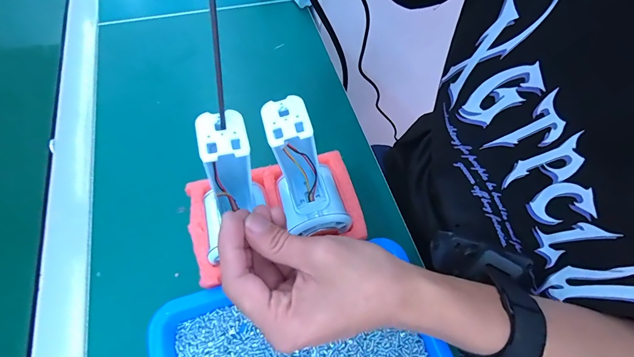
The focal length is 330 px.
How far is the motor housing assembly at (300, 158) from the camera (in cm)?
23.5
